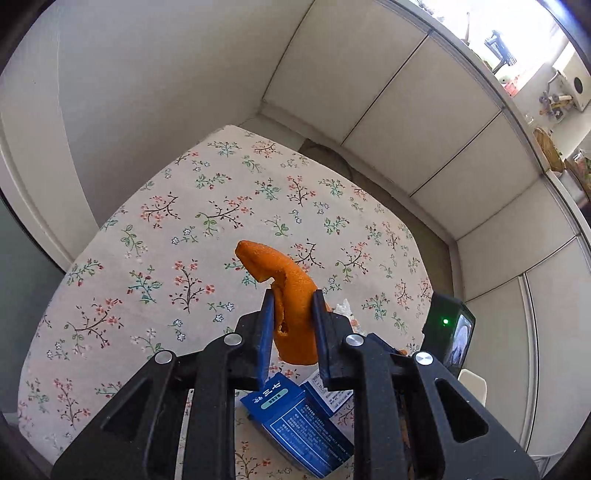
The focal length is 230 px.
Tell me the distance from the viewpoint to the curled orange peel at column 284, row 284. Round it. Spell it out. Eleven centimetres.
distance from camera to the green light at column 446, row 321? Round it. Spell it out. Fifteen centimetres.
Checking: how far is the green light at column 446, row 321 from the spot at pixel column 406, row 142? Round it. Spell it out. Eighty-seven centimetres.
